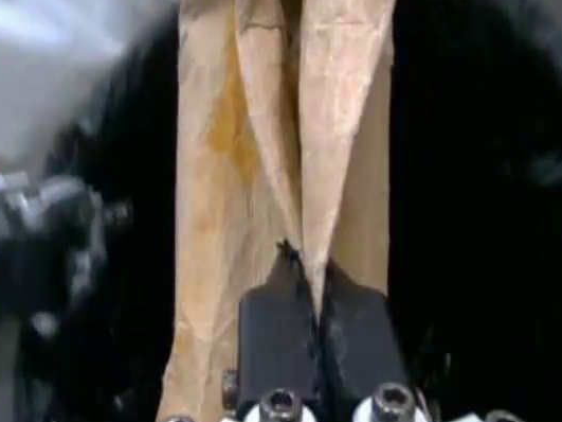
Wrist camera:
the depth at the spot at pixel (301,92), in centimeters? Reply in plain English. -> The estimated depth of the spot at pixel (301,92) from the camera is 12 centimeters.
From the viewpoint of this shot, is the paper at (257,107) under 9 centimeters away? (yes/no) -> no
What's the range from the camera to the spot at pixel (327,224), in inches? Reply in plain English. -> Measured from the camera, the spot at pixel (327,224) is 5 inches away.
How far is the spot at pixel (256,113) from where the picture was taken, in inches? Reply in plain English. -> The range from the camera to the spot at pixel (256,113) is 5 inches.
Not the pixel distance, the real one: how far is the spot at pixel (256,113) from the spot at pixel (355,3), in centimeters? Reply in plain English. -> Going straight from the spot at pixel (256,113) to the spot at pixel (355,3) covers 3 centimeters.
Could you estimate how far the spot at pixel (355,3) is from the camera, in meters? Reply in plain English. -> In this image, the depth of the spot at pixel (355,3) is roughly 0.13 meters.
